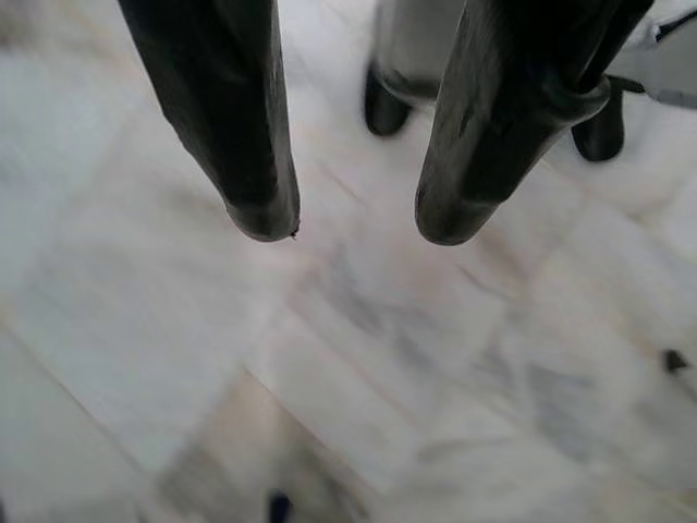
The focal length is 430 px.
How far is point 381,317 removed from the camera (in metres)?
0.640

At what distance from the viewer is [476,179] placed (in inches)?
2.81

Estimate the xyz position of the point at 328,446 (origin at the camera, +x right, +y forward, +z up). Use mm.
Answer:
(-31, 663, -274)

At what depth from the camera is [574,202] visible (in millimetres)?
632

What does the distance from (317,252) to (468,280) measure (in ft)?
0.743

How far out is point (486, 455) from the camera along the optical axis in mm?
714

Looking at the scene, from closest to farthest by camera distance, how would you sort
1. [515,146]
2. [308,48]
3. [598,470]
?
[515,146] → [308,48] → [598,470]

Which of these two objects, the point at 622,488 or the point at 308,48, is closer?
the point at 308,48

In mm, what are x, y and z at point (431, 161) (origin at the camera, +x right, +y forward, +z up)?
(17, 89, 22)

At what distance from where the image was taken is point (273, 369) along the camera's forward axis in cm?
64.1

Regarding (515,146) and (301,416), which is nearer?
(515,146)

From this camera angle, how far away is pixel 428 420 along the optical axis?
67.3 centimetres

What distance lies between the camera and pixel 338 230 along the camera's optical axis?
0.619m

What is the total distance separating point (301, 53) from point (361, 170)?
0.174m

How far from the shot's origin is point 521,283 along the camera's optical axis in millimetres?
649

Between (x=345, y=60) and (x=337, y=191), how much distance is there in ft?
0.572

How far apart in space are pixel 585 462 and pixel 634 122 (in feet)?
1.922

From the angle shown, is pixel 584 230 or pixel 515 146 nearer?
pixel 515 146

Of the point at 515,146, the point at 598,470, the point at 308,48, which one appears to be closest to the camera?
the point at 515,146

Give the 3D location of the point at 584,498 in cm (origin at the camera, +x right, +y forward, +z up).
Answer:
(43.8, 79.9, -43.1)

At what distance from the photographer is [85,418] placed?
25.92 inches

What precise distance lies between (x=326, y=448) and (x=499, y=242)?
1.330 feet

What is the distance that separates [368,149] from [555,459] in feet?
2.052
